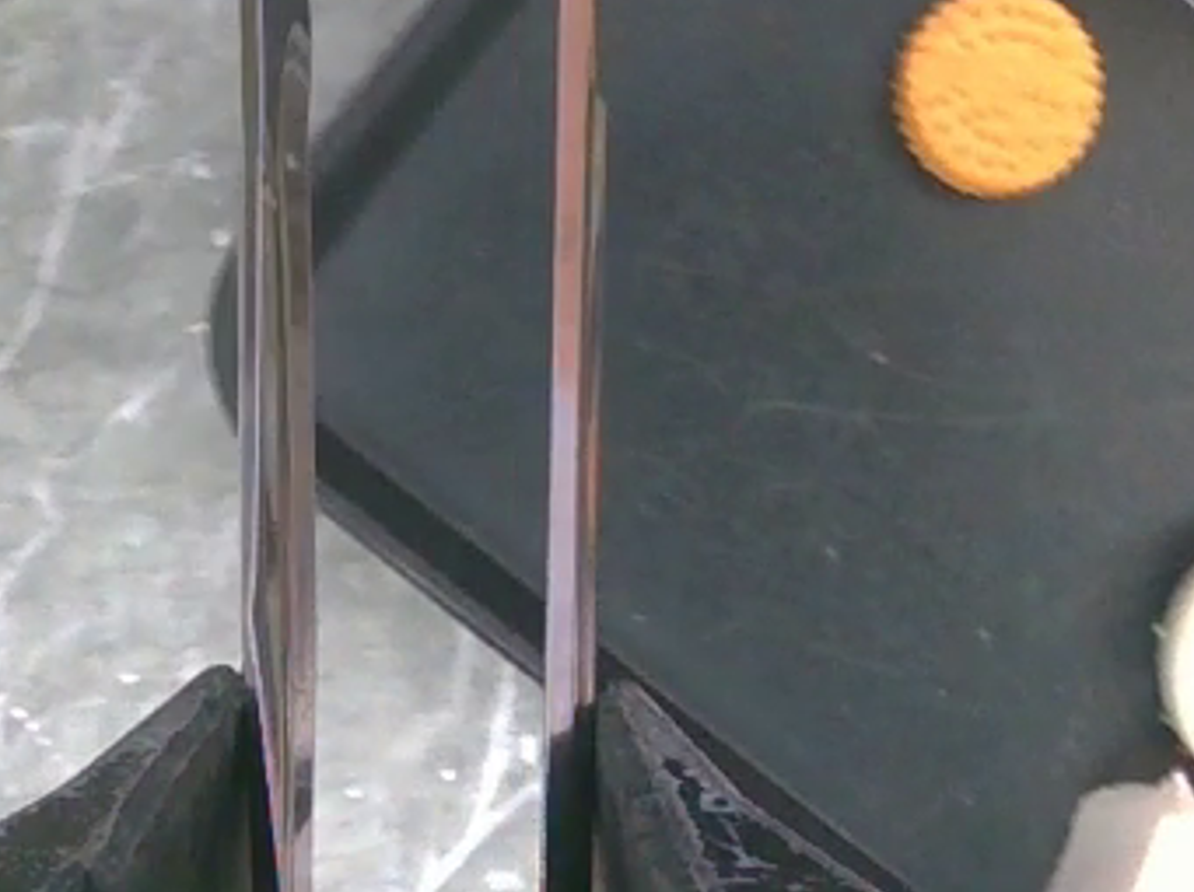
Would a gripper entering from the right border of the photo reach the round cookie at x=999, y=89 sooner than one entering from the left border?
yes
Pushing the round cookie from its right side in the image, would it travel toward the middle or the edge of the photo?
the middle
